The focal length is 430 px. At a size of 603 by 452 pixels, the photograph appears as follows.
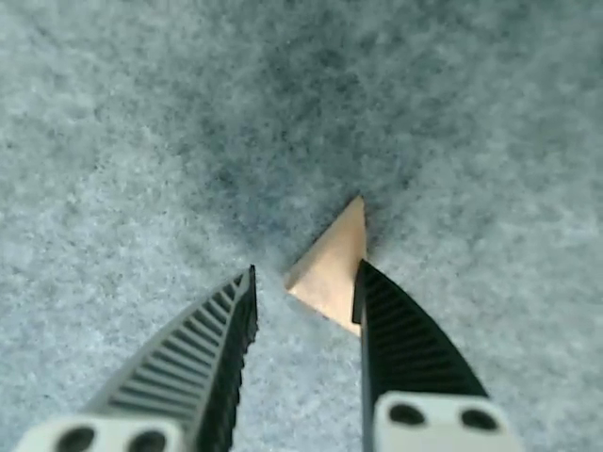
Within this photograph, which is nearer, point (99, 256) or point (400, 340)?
point (400, 340)

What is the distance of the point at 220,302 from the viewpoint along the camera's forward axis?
0.359 feet

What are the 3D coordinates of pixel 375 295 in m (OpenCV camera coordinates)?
(0.022, 0.019, 0.111)

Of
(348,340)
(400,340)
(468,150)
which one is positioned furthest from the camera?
(348,340)

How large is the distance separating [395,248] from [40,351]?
0.133 metres

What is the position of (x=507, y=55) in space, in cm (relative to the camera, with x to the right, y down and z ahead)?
(6.0, -4.6, 11.9)

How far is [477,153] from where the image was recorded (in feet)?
0.429

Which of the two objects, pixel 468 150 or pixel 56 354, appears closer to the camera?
pixel 468 150

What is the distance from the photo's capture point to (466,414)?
0.246ft

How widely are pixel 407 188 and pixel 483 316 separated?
0.059m

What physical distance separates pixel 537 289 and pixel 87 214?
154 millimetres

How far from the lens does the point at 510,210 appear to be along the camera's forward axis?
139 mm

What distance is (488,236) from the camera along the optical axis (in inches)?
5.60

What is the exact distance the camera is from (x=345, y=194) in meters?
0.135

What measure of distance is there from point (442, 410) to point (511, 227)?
0.087 meters

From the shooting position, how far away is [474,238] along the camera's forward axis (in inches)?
5.60

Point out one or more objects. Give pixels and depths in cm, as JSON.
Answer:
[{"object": "tan triangle", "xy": [331, 266], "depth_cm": 13.3}]

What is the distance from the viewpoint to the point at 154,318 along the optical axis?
0.152 m
